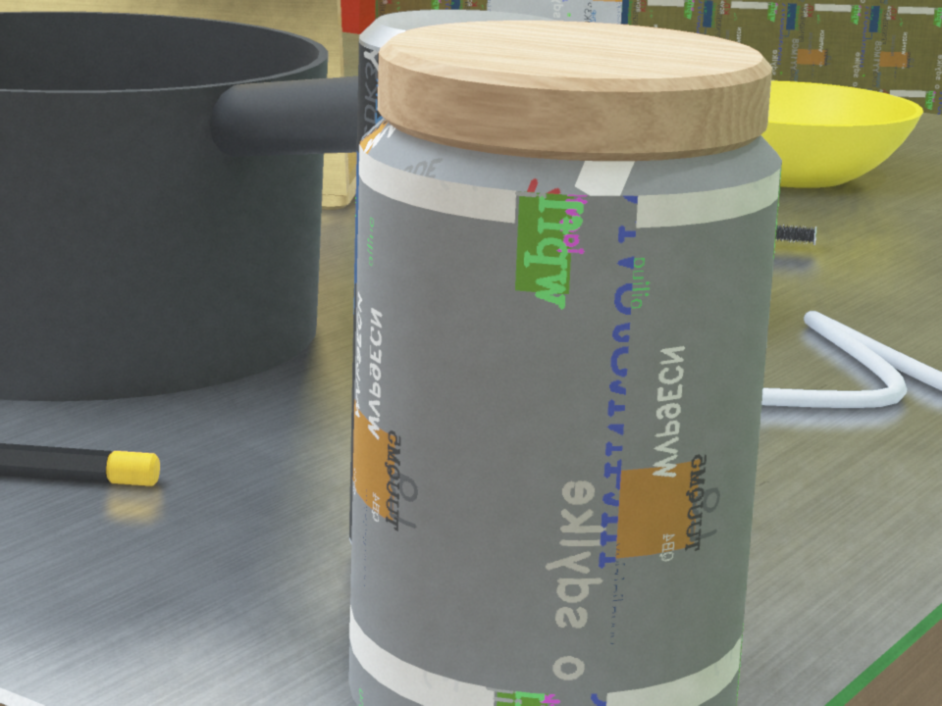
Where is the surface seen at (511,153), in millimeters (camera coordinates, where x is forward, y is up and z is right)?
(363, 36, 7)

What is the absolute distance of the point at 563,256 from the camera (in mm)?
362

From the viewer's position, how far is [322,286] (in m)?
0.750

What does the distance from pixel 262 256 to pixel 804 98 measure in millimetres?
453

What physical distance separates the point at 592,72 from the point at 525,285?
0.040 m

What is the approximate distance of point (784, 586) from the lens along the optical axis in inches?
19.69

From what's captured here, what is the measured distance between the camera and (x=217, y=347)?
0.631 meters

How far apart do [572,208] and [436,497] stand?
6.3 centimetres

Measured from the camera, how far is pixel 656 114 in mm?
360

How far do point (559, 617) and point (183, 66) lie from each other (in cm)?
41.1

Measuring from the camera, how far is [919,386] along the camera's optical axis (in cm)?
66.0

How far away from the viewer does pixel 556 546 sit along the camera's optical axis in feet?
1.241

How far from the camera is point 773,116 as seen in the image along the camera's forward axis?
1.012 meters

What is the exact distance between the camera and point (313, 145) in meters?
0.582

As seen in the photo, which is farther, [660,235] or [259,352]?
[259,352]

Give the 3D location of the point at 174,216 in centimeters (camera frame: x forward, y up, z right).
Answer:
(60.8, 4.1, -8.9)

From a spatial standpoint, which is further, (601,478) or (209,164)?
(209,164)

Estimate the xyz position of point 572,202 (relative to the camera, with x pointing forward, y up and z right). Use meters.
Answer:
(0.359, 0.027, 0.018)

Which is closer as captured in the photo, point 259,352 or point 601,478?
point 601,478

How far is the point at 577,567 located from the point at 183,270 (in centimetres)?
26.7
